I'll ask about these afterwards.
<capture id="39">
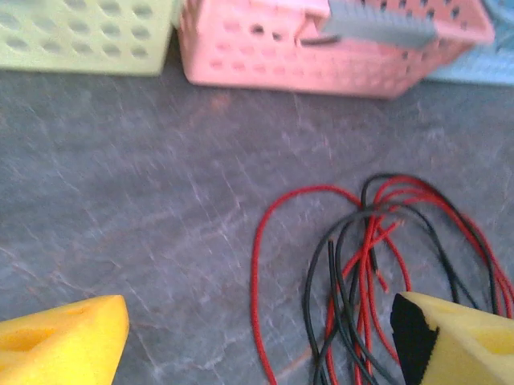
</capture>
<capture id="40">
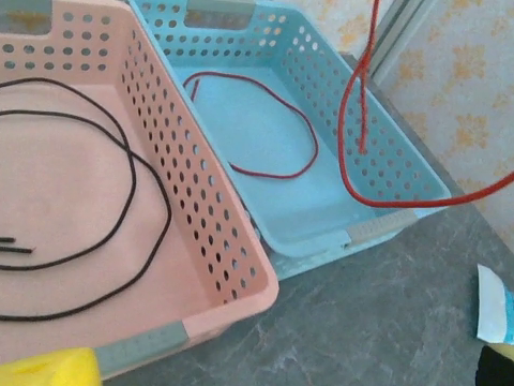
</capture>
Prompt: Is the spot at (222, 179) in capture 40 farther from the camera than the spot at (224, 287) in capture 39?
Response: yes

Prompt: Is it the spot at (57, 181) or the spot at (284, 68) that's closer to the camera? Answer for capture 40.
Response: spot at (57, 181)

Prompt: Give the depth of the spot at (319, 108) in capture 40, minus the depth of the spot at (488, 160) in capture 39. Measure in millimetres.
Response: 184

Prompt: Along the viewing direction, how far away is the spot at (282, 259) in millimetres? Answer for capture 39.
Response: 194

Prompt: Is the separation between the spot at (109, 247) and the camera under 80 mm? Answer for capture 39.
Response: no

